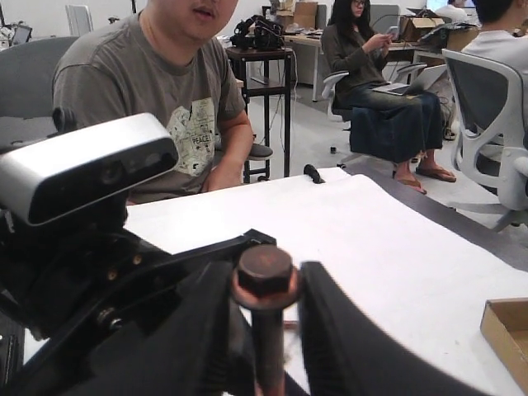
Query: Consider the bolt at column 265, row 268. Is the sleeve at column 87, row 91 to its right or its left in the image?
Result: left
Query: Answer farther or closer: relative to the camera, which way must the sleeve at column 87, row 91 move to reach the bolt at column 265, row 268?
Result: closer
Query: Which way, up or down in the image, would the sleeve at column 87, row 91 have to slide to end up at the bolt at column 265, row 268?
Result: down
Query: Does the bolt at column 265, row 268 stay within the width that fits between gripper fingers opened to 36 mm?
Result: yes
